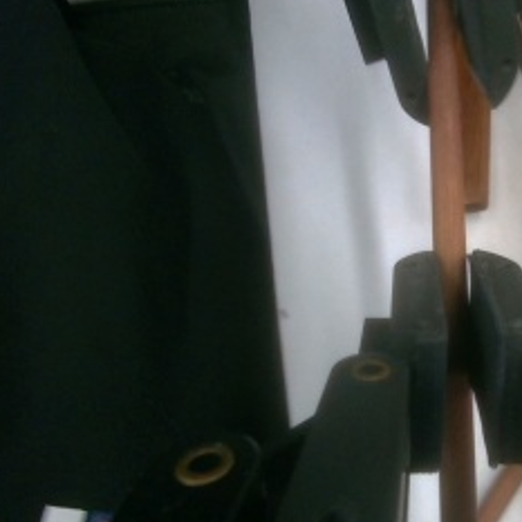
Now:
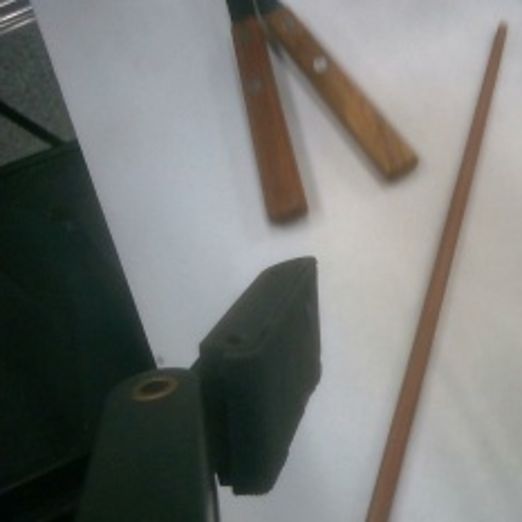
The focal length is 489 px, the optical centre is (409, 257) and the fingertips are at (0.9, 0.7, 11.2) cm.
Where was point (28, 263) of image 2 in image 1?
[153, 141]
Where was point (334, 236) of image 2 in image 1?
[502, 241]
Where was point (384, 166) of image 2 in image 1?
out of view
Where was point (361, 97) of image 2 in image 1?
out of view
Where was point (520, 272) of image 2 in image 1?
out of view
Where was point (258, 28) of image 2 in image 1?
out of view
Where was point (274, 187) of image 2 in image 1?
[464, 173]
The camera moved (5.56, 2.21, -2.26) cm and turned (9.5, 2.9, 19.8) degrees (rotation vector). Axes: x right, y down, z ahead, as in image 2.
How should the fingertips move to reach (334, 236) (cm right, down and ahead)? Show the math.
In image 1: (502, 241)
Lens distortion: small
With the camera's turn undone = (502, 241) rotated by (-9.5, -2.9, -19.8) degrees = (480, 294)
Parallax in x = 480 − 334 = 146 px
Pixels from centre = 480 − 409 = 71 px
Depth = (focal length × move right − pixels from centre × move ahead) ÷ parallax = (489 × 5.56 − 71 × (-2.26)) ÷ 146 = (2718.84 − (-160.46)) ÷ 146 = 2879.3 ÷ 146 = 19.7 cm
Right of the camera = (x − centre x) × depth ÷ focal length = (334 − 409) × 19.7 ÷ 489 = -3.0 cm
Down from the camera = (y − centre y) × depth ÷ focal length = (236 − 257) × 19.7 ÷ 489 = -0.8 cm
From the fingertips = (right, down, depth) − fingertips = (-3.0, -0.8, 19.7) − (0.9, 0.7, 11.2) = (-3.9, -1.5, 8.5) cm
Would the fingertips close on that exact spot? no
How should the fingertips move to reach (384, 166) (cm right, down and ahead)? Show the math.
In image 1: out of view, so can't triangulate
Depth by eye ≈ 19.5 cm
Right of the camera = (x − centre x) × depth ÷ focal length = (384 − 409) × 19.5 ÷ 489 = -1.0 cm
Down from the camera = (y − centre y) × depth ÷ focal length = (166 − 257) × 19.5 ÷ 489 = -3.6 cm
From the fingertips = (right, down, depth) − fingertips = (-1.0, -3.6, 19.5) − (0.9, 0.7, 11.2) = (-1.9, -4.3, 8.3) cm
Would the fingertips close on that exact spot? no
